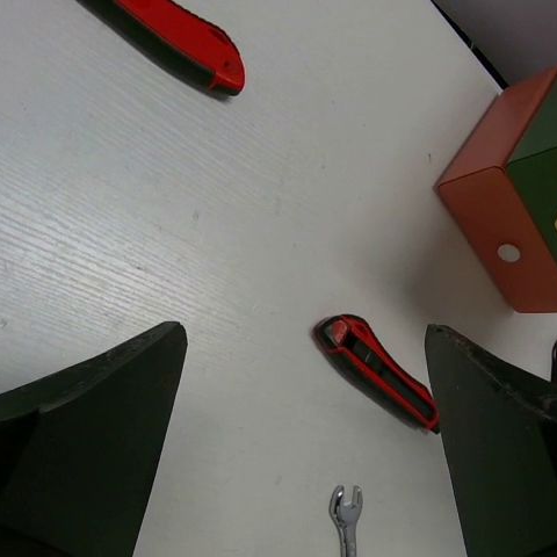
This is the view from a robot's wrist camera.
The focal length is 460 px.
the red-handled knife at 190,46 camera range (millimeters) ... 287
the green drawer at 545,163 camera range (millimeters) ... 366
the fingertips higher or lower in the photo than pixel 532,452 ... higher
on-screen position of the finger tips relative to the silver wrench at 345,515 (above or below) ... above
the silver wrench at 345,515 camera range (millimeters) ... 342
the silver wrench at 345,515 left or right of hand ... right
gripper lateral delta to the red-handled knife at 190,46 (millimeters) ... 78 left
